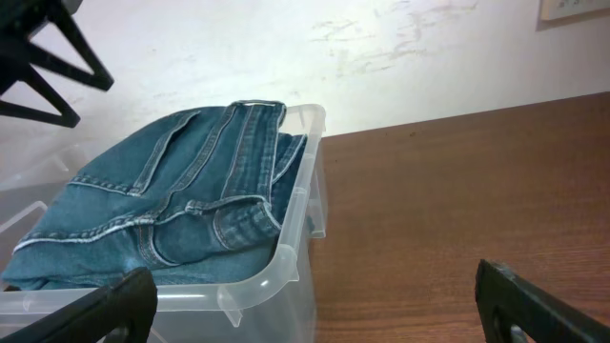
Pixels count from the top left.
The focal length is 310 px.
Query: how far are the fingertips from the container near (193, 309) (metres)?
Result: 0.09 m
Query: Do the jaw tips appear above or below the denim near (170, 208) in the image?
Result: below
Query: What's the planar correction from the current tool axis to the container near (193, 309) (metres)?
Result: left by 0.05 m, then down by 0.05 m
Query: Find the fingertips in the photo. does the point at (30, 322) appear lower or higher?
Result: lower
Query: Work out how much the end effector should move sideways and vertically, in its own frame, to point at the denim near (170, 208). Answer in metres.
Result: left by 0.11 m, then down by 0.06 m
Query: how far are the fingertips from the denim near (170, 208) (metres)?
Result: 0.18 m
